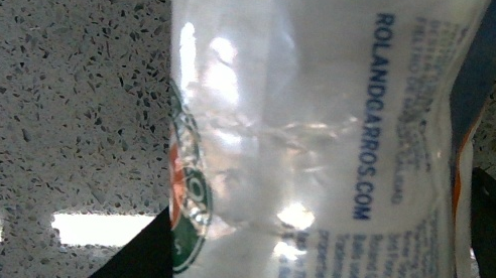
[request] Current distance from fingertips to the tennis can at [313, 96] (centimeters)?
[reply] Roughly 4.4 cm.
